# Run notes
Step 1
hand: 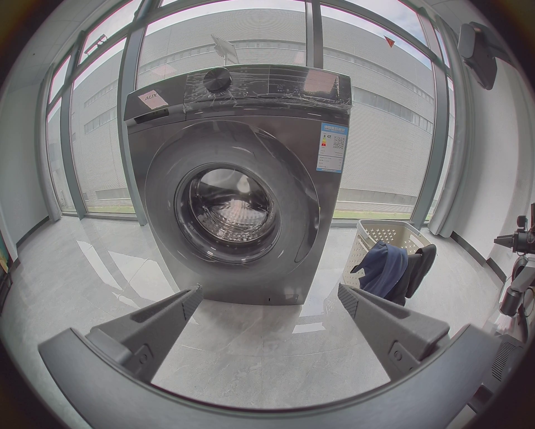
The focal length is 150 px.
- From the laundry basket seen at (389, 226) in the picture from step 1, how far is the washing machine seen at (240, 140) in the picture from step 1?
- Around 0.839 m.
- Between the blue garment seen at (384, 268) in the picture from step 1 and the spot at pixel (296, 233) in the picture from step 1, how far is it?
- My estimate is 0.368 m.
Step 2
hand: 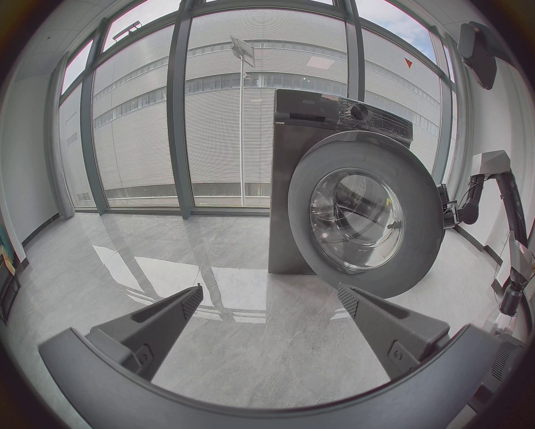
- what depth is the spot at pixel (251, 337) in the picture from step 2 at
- Roughly 0.463 m from the viewpoint.
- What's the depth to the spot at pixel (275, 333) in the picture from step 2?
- 0.480 m.
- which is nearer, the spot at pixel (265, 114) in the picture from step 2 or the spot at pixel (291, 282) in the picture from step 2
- Going with the spot at pixel (291, 282) in the picture from step 2.
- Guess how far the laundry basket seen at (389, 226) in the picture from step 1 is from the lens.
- Looks like 0.641 m.
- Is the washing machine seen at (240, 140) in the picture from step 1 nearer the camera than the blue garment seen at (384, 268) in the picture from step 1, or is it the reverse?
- Looks like the washing machine.
